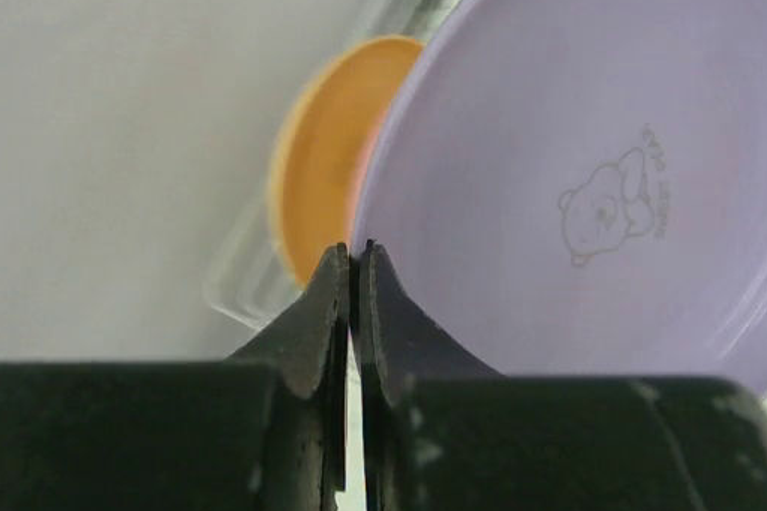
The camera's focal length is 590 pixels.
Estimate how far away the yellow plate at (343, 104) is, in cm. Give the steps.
Real size ≈ 14.9 cm
Edges: (284, 260), (369, 41)
Size in the image = √((369 - 284)² + (260 - 41)²) = 235 px
Distance = focal length × real size / size in the image = 590 × 14.9 / 235 = 37.4 cm
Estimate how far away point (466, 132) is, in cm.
16.2
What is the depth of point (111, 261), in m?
0.43
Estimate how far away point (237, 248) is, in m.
0.53
